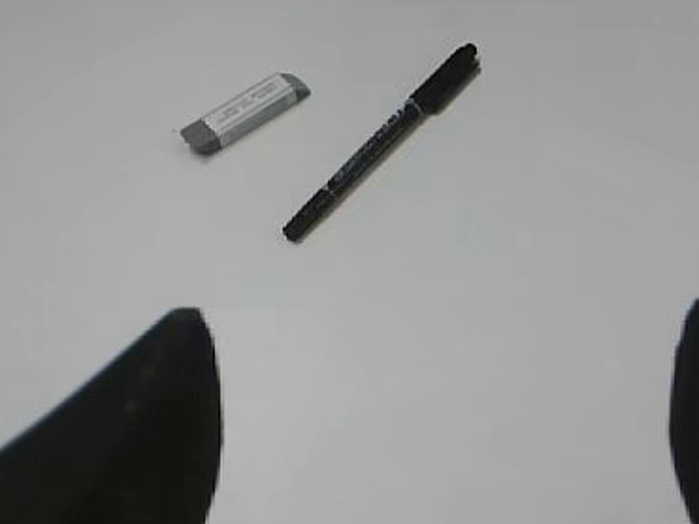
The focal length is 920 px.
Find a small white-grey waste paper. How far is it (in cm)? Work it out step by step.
Location: (277, 91)
Edge pixels: (190, 146), (298, 80)
Span in pixels = sqrt((298 - 190)**2 + (146 - 80)**2) = 127 px
True span ~ 6.1 cm
Distance = focal length * true span / span in pixels = 920 * 6.1 / 127 = 44.2 cm
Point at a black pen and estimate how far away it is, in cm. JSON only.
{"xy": [441, 87], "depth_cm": 45.1}
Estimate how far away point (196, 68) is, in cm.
47.0
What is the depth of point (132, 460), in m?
0.091
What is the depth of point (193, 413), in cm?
10.8
